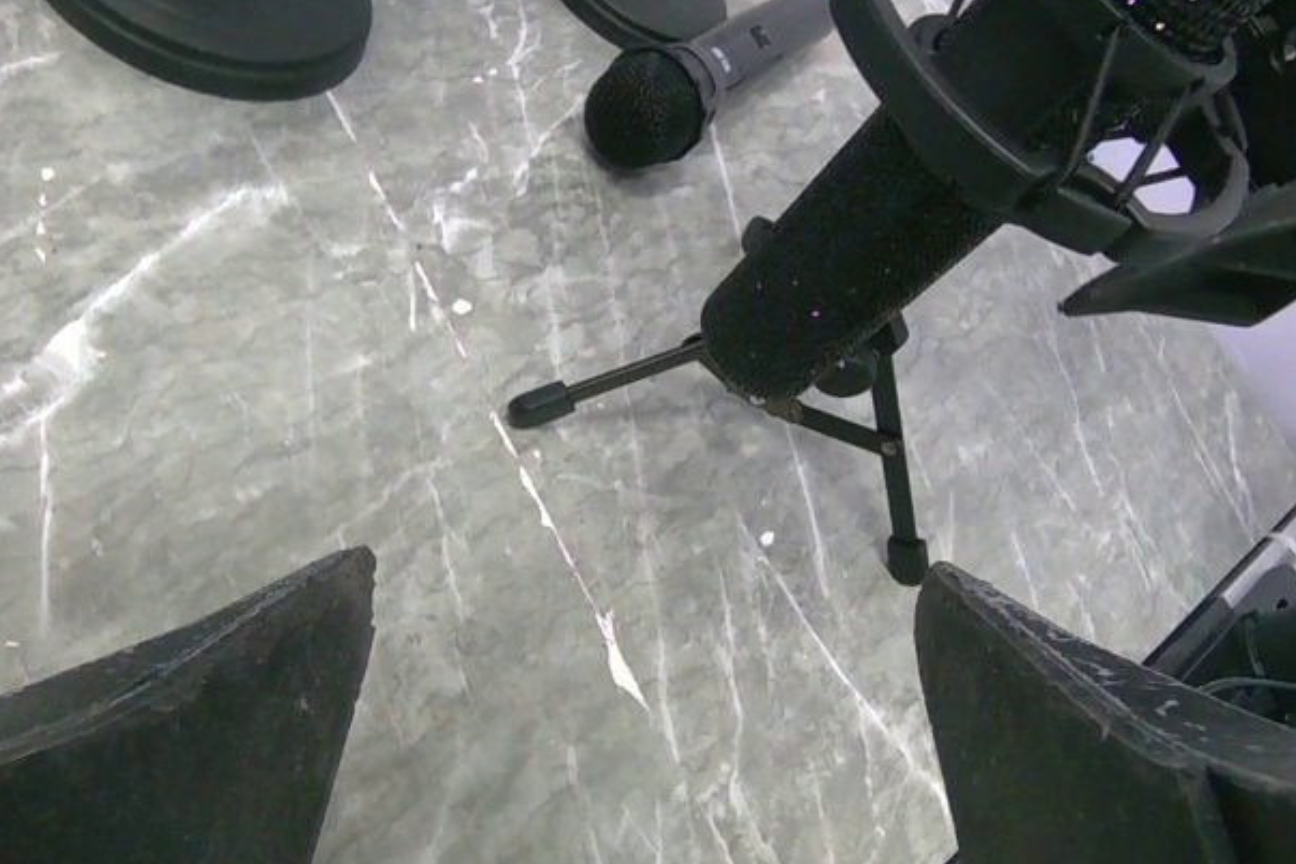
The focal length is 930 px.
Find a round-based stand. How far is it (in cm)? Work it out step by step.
Position in the image: (237, 18)
Edges: (65, 21), (370, 21)
Apparent size = 370 - 65 = 305 px
Actual size ≈ 10.1 cm
Distance = focal length · actual size / apparent size = 930 · 10.1 / 305 = 30.8 cm
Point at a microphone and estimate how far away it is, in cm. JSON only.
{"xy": [660, 91], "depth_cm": 37.8}
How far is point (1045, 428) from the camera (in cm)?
50.4
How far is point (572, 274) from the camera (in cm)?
36.9
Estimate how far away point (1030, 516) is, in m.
0.459
